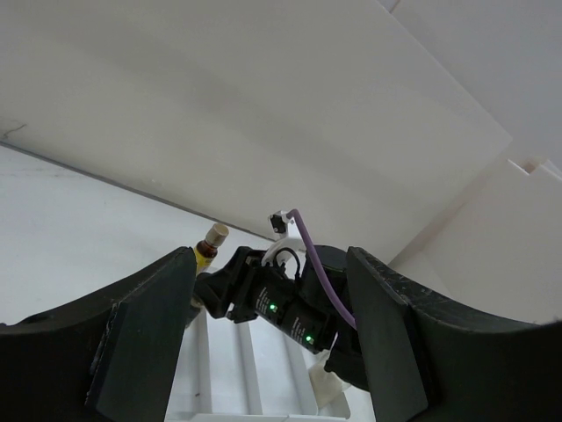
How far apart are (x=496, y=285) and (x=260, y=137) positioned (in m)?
0.710

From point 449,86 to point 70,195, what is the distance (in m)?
0.808

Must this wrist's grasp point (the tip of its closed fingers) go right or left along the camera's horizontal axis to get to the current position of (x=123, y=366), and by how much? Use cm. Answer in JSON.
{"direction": "left", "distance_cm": 3.2}

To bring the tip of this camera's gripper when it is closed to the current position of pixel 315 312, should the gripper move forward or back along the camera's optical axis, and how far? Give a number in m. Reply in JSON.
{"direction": "forward", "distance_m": 0.230}

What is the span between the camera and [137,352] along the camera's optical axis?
8.9 centimetres

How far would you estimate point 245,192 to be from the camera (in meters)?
0.813

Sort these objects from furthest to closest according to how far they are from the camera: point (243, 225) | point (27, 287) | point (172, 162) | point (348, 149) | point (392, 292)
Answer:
point (243, 225), point (348, 149), point (172, 162), point (27, 287), point (392, 292)

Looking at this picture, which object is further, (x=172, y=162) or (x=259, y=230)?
(x=259, y=230)

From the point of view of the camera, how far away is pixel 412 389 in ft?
0.244

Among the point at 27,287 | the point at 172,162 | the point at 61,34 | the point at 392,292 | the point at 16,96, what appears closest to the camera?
the point at 392,292

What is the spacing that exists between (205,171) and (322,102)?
0.959ft

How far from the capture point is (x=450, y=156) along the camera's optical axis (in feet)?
2.935

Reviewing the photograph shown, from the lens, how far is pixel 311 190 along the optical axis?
85.9 cm

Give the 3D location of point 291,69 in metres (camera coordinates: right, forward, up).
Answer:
(0.016, 0.658, 0.280)

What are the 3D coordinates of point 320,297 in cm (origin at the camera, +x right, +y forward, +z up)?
(3.9, 36.6, -8.7)

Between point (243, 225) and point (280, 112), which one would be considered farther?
point (243, 225)

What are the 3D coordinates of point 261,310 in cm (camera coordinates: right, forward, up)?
(-2.7, 41.7, -11.5)

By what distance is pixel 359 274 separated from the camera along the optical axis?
12.2 centimetres

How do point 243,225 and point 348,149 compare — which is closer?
point 348,149

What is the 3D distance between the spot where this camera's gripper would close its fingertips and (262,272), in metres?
0.277

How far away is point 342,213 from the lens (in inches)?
36.79

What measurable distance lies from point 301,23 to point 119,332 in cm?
65.2

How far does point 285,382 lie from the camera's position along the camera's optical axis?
0.589 metres

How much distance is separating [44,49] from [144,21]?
0.542ft

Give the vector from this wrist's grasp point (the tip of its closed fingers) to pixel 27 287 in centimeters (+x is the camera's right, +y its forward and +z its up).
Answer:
(-33.7, 30.6, -7.9)

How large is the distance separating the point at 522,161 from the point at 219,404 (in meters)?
1.006

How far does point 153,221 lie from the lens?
68.9 cm
